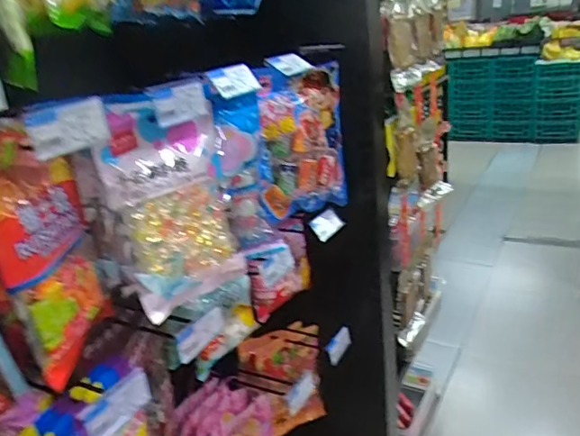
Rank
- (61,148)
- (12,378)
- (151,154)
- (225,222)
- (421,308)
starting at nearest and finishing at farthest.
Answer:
(61,148), (12,378), (151,154), (225,222), (421,308)

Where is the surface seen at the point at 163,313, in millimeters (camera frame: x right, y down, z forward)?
(-158, 120, 640)

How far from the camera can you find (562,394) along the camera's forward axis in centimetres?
220.3

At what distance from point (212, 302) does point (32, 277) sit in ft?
1.355

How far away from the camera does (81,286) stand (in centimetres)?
59.8

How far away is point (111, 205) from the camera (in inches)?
24.08

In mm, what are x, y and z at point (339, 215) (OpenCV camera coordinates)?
(98, -4, 1019)

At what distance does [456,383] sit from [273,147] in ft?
5.809

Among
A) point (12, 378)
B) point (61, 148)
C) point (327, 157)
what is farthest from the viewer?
point (327, 157)

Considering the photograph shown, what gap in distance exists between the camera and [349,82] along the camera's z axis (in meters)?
0.996

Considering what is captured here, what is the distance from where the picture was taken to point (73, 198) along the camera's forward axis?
1.990ft

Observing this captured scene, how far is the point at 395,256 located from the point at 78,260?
0.839 m

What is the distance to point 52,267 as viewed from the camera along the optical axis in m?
0.548

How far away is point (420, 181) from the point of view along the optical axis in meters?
1.274

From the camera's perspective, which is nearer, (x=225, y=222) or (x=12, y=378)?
(x=12, y=378)

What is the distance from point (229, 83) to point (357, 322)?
0.690 metres

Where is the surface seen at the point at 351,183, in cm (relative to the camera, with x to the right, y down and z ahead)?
(12.4, -7.0, 103.4)

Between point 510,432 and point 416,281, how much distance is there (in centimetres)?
118.1

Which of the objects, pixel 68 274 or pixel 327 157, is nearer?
pixel 68 274

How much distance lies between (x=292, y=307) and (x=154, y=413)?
1.634 ft

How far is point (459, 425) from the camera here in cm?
204.6

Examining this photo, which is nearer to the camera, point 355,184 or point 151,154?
point 151,154

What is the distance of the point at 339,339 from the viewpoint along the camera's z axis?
3.568ft
